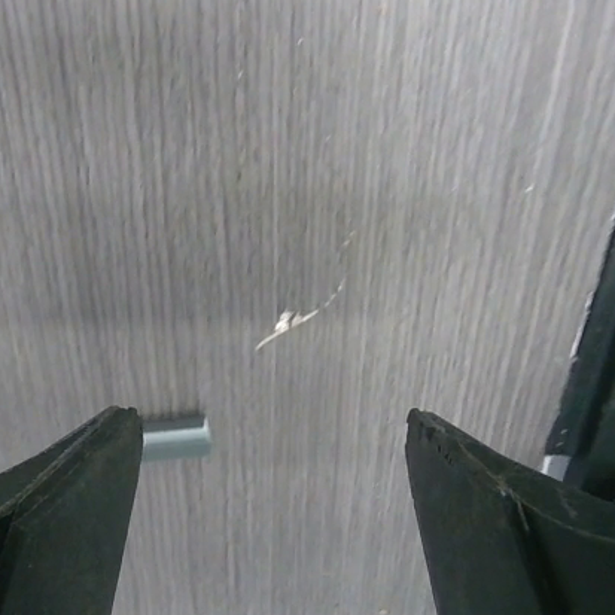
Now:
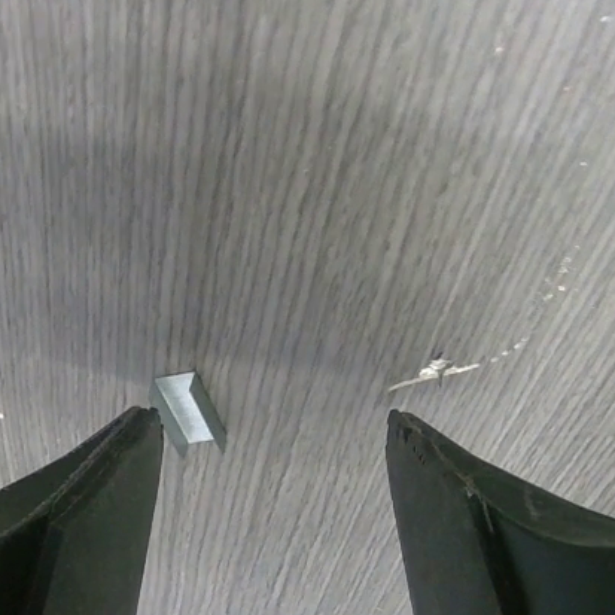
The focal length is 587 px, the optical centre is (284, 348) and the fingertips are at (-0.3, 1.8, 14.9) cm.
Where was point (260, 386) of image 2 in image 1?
[155, 365]
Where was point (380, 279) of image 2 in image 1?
[218, 255]
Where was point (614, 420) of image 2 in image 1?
[441, 337]
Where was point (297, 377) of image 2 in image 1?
[182, 352]
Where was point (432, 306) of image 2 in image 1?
[264, 268]
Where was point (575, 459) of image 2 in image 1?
[427, 379]
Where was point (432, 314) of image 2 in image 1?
[267, 276]
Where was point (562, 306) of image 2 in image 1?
[359, 248]
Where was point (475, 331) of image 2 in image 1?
[304, 282]
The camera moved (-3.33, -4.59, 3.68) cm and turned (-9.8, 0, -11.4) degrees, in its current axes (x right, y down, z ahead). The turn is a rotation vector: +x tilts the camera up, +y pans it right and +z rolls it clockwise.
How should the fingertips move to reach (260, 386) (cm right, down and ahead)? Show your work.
Same point in image 1: (155, 365)
Lens distortion: small
Without the rotation = (155, 365) rotated by (9.8, 0, 11.4) degrees = (163, 238)
Disparity in y = 238 - 386 = -148 px
Pixels from centre = 238 - 348 = -110 px
Depth = (focal length * move down - pixels from centre * move ahead) / disparity = (587 * (-4.59) - (-110) * 3.68) / (-148) = (-2694.33 - (-404.8)) / (-148) = -2289.53 / (-148) = 15.5 cm
Right of the camera = (x - centre x) * depth / focal length = (260 - 284) * 15.5 / 587 = -0.6 cm
Down from the camera = (y - centre y) * depth / focal length = (386 - 348) * 15.5 / 587 = 1.0 cm
From the fingertips = (right, down, depth) - fingertips = (-0.6, 1.0, 15.5) - (-0.3, 1.8, 14.9) = (-0.3, -0.8, 0.6) cm
Between the fingers? maybe
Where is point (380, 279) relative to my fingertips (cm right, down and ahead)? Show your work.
Same point in image 1: (218, 255)
Lens distortion: small
Without the rotation = (218, 255) rotated by (9.8, 0, 11.4) degrees = (246, 137)
Disparity in y = 137 - 279 = -142 px
Pixels from centre = 137 - 348 = -211 px
Depth = (focal length * move down - pixels from centre * move ahead) / disparity = (587 * (-4.59) - (-211) * 3.68) / (-142) = (-2694.33 - (-776.48)) / (-142) = -1917.85 / (-142) = 13.5 cm
Right of the camera = (x - centre x) * depth / focal length = (380 - 284) * 13.5 / 587 = 2.2 cm
Down from the camera = (y - centre y) * depth / focal length = (279 - 348) * 13.5 / 587 = -1.6 cm
From the fingertips = (right, down, depth) - fingertips = (2.2, -1.6, 13.5) - (-0.3, 1.8, 14.9) = (2.5, -3.4, -1.4) cm
Between the fingers? no
